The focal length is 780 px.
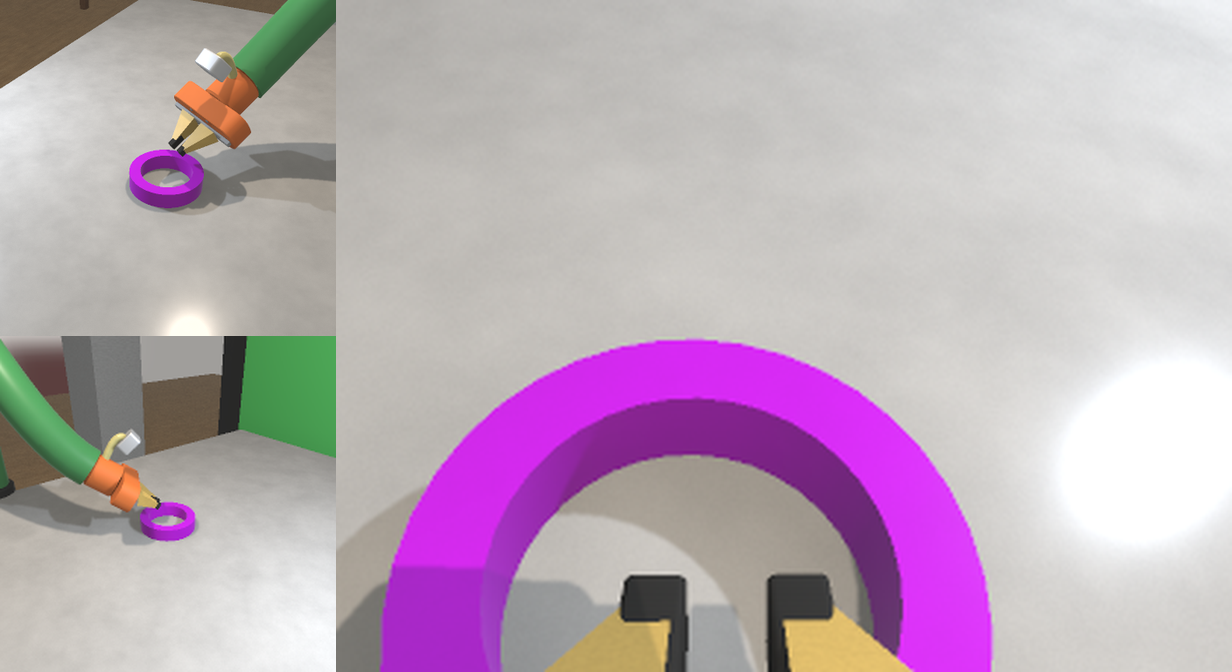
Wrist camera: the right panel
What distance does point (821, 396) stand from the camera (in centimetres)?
17.1

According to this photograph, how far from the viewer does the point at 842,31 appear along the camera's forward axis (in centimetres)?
31.8

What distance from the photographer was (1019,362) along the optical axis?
21.7 cm

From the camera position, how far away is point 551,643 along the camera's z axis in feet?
0.507

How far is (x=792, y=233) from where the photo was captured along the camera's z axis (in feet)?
0.780

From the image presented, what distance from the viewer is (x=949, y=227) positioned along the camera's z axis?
0.815 feet

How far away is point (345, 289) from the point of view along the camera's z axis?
202 mm

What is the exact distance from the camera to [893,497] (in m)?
0.158

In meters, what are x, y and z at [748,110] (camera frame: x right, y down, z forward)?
(-0.013, -0.081, 0.275)

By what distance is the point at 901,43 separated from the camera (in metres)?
0.317
